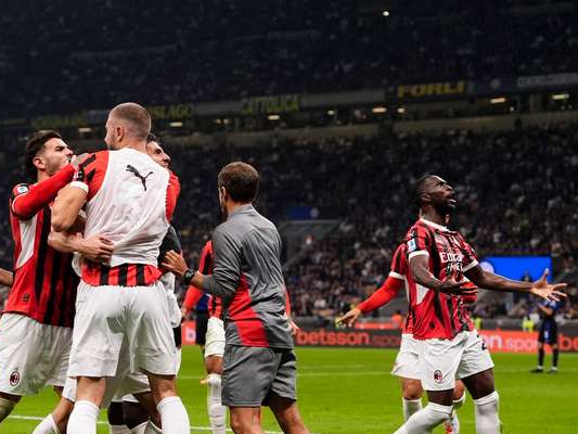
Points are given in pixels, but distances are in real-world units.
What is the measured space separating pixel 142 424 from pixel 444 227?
125 inches

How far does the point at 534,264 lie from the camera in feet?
158

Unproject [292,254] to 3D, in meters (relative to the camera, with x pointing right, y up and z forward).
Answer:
(0.15, -1.74, 58.98)

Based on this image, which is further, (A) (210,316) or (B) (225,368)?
(A) (210,316)

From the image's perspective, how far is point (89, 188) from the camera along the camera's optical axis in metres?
7.98

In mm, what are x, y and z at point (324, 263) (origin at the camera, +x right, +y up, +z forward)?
(1541, -1987, 54759)

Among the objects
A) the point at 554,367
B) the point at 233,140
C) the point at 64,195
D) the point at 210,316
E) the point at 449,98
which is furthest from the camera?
the point at 233,140

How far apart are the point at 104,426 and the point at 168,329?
800 cm

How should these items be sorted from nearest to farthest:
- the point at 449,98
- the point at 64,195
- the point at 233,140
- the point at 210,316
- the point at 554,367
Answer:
the point at 64,195 < the point at 210,316 < the point at 554,367 < the point at 449,98 < the point at 233,140

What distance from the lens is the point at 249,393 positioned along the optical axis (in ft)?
27.4

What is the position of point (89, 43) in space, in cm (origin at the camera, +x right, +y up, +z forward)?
(-1198, 1038, 7605)

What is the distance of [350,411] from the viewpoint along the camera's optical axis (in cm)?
1908

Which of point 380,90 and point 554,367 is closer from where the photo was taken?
point 554,367

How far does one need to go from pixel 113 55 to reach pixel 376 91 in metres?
19.3

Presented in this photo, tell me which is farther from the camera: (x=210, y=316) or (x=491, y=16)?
(x=491, y=16)

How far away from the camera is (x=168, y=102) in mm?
67949

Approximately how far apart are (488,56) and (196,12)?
20.0 meters

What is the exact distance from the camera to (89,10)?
78.6 meters

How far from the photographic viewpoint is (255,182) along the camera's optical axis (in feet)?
28.4

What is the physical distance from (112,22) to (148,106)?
11885 millimetres

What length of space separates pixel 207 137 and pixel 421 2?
1454cm

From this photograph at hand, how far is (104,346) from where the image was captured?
25.7 feet

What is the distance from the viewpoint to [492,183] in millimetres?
56143
